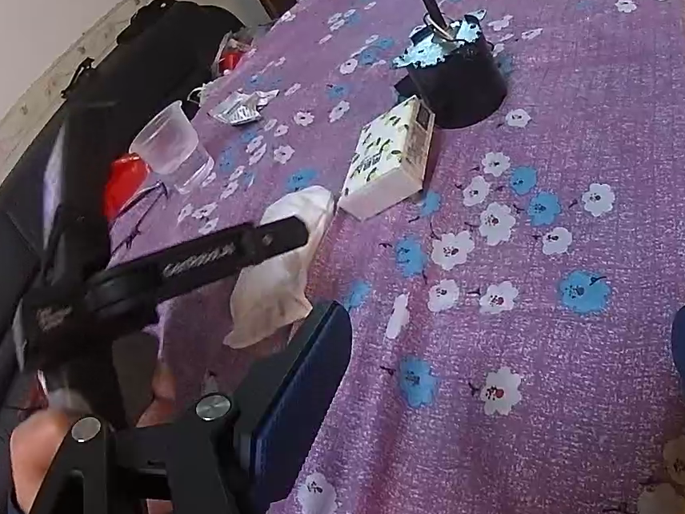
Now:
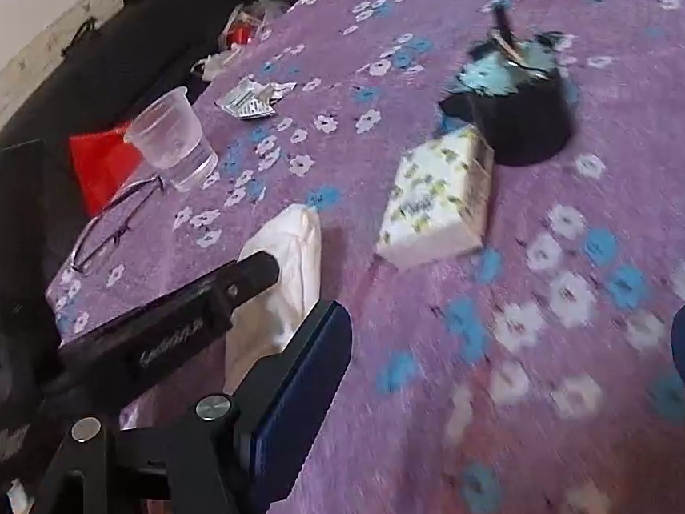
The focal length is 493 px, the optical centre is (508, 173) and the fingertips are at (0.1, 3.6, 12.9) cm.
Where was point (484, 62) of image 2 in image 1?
[422, 42]
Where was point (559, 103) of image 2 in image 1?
[490, 70]
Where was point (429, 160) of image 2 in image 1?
[380, 127]
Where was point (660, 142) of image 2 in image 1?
[580, 92]
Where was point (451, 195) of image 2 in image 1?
[394, 149]
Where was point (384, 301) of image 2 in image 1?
[348, 247]
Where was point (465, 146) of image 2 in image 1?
[407, 111]
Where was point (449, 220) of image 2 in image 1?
[392, 169]
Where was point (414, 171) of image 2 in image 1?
[369, 138]
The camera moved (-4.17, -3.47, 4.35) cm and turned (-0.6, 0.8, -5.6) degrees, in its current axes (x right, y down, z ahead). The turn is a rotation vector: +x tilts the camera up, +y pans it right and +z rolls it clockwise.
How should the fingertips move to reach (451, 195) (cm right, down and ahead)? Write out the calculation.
Same point in image 1: (394, 149)
Lens distortion: small
Without the rotation = (394, 149) rotated by (0.6, -0.8, 5.6) degrees = (390, 132)
Shift in y = 132 − 195 = -63 px
Pixels from centre = 132 − 173 = -41 px
Depth = (focal length × move down − pixels from centre × move ahead) / shift = (493 × (-3.47) − (-41) × 4.35) / (-63) = (-1710.71 − (-178.35)) / (-63) = -1532.36 / (-63) = 24.3 cm
Right of the camera = (x − centre x) × depth / focal length = (451 − 508) × 24.3 / 493 = -2.8 cm
Down from the camera = (y − centre y) × depth / focal length = (195 − 173) × 24.3 / 493 = 1.1 cm
Offset = (right, down, depth) − fingertips = (-2.8, 1.1, 24.3) − (0.1, 3.6, 12.9) = (-2.9, -2.5, 11.4) cm
Between the fingers? no
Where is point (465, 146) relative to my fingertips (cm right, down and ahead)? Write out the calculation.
Same point in image 1: (407, 111)
Lens distortion: small
Without the rotation = (407, 111) rotated by (0.6, -0.8, 5.6) degrees = (406, 96)
Shift in x = 406 − 465 = -59 px
Pixels from centre = 406 − 508 = -102 px
Depth = (focal length × move right − pixels from centre × move ahead) / shift = (493 × (-4.17) − (-102) × 4.35) / (-59) = (-2055.81 − (-443.7)) / (-59) = -1612.11 / (-59) = 27.3 cm
Right of the camera = (x − centre x) × depth / focal length = (465 − 508) × 27.3 / 493 = -2.4 cm
Down from the camera = (y − centre y) × depth / focal length = (146 − 173) × 27.3 / 493 = -1.5 cm
Offset = (right, down, depth) − fingertips = (-2.4, -1.5, 27.3) − (0.1, 3.6, 12.9) = (-2.5, -5.1, 14.4) cm
Between the fingers? no
